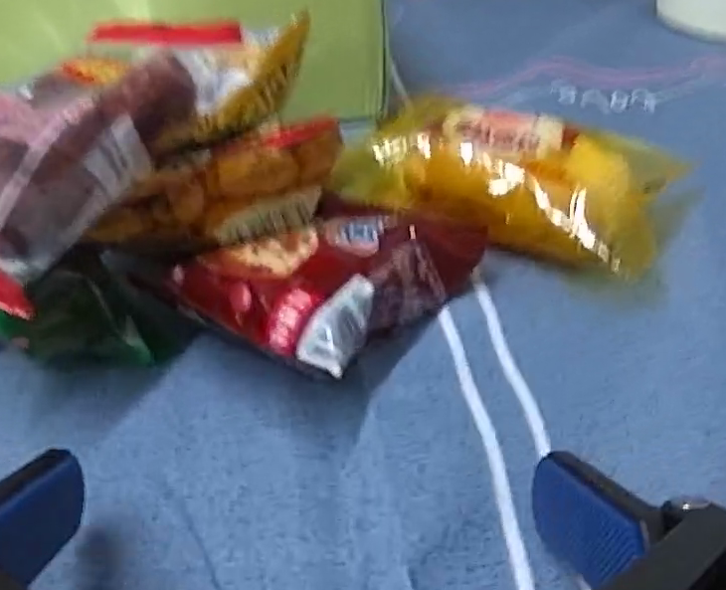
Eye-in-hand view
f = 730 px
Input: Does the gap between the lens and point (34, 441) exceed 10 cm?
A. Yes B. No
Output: A
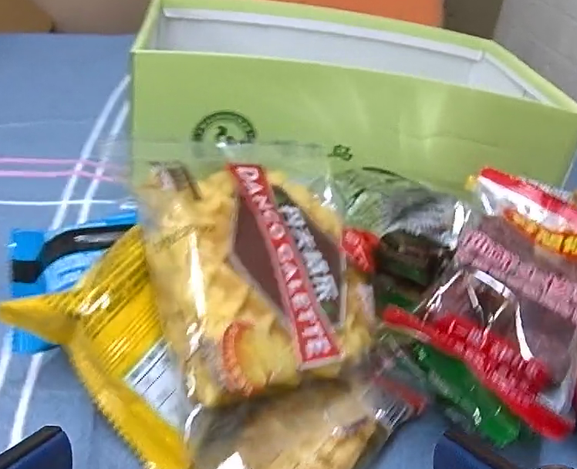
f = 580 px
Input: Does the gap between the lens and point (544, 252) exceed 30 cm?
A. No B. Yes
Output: A
